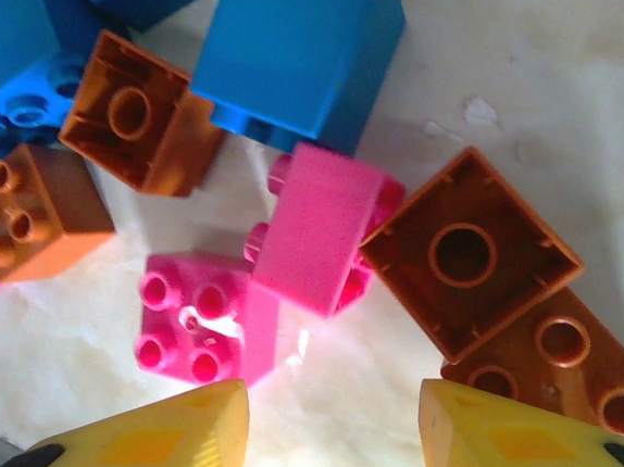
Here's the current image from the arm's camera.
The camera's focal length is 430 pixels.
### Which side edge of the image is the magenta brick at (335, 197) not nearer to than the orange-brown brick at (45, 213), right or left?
left

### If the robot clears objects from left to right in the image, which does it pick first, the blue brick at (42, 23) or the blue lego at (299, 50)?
the blue brick

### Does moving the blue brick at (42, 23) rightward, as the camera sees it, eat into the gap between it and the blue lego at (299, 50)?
yes

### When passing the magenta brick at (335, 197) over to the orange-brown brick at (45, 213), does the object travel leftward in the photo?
yes

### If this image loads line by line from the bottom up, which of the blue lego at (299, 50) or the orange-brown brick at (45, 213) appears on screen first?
the orange-brown brick

